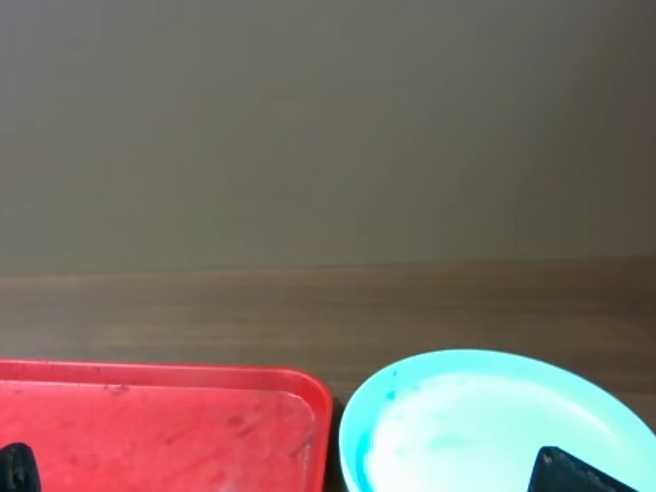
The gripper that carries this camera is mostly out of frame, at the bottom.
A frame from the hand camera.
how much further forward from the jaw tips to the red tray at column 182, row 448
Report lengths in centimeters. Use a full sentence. Looking down the gripper's axis, the fingertips are behind the red tray at column 182, row 448 by 19.8 centimetres.
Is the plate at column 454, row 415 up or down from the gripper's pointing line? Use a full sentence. For pointing at the plate at column 454, row 415, the required vertical shift in the tool frame is down.
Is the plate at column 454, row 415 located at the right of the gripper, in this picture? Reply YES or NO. YES
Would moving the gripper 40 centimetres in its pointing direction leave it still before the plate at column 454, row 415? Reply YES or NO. NO
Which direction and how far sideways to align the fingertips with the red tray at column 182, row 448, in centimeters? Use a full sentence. The arm's lateral step to align the jaws with the red tray at column 182, row 448 is 7.1 centimetres to the left.
